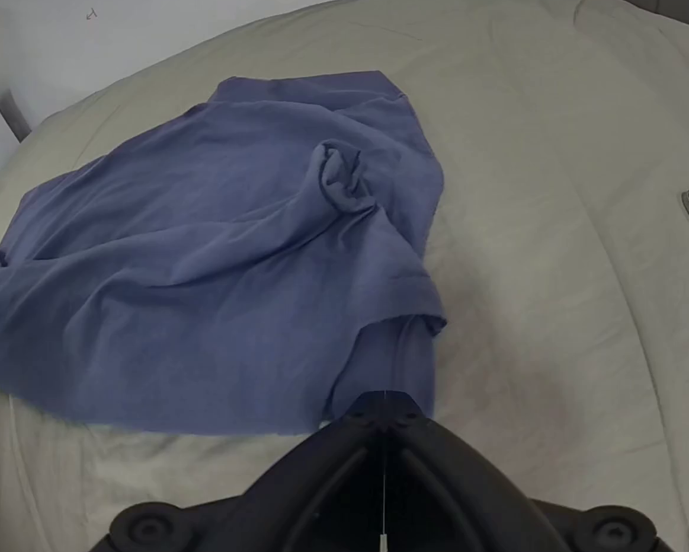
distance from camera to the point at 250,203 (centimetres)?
About 23.1 centimetres
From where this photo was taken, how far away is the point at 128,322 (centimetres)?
About 20.1 centimetres
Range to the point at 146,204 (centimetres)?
About 26.7 centimetres
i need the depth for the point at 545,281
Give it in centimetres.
About 15.9 centimetres
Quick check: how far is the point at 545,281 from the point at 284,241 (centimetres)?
About 15.0 centimetres
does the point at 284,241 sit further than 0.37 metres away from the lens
No
